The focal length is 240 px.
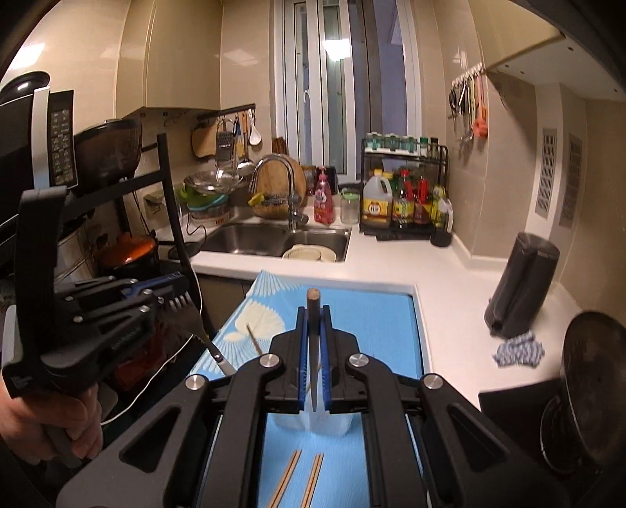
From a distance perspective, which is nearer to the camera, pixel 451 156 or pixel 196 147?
pixel 451 156

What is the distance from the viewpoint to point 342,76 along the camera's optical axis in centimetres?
99.5

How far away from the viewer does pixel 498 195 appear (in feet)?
1.940

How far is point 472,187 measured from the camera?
2.258 feet

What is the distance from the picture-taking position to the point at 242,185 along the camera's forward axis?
3.695 feet

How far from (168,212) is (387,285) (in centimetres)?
76.9

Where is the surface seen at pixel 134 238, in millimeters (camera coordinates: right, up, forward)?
(-644, 62, 687)

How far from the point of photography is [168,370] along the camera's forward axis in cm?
76.3

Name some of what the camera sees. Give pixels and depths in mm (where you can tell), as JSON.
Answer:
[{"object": "wok", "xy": [591, 391]}, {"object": "clear plastic cup", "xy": [313, 424]}, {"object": "wooden chopstick", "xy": [312, 332]}, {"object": "blue mat", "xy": [368, 309], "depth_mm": 654}, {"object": "fork", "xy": [200, 333], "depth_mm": 207}]

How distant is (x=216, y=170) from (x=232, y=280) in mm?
735

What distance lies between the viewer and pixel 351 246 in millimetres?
940

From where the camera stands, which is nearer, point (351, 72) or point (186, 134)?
point (351, 72)

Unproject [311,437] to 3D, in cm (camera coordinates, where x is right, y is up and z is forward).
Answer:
(-0.3, -32.9, 34.4)

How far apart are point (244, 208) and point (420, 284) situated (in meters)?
1.046

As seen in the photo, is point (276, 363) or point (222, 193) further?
point (222, 193)

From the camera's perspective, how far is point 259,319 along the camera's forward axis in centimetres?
63.3

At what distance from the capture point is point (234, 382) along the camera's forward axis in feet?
0.218

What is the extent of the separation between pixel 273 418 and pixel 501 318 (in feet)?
1.759
